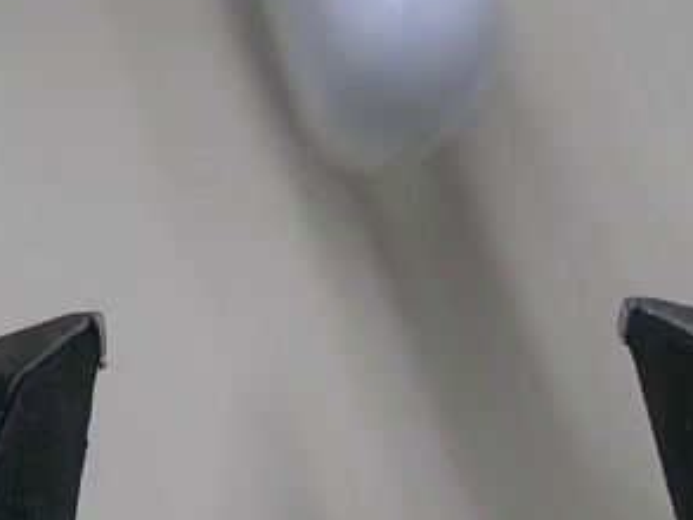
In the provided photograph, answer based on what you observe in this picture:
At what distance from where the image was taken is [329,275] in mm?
206

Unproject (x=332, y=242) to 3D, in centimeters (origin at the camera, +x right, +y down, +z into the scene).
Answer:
(-0.3, -0.4, 21.0)

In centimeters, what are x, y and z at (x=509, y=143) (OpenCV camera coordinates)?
(3.9, -2.8, 22.5)

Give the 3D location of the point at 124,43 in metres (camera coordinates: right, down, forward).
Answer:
(-0.055, -0.053, 0.224)

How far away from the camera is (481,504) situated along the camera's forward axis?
0.612ft

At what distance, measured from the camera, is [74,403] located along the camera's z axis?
0.293ft

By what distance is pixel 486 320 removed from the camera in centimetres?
20.5

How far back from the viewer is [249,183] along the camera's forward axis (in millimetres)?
213

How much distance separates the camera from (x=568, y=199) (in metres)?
0.220

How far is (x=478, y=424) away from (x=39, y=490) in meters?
0.130

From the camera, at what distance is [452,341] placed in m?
0.202

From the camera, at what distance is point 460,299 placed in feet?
0.678

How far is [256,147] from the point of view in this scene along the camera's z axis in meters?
0.217
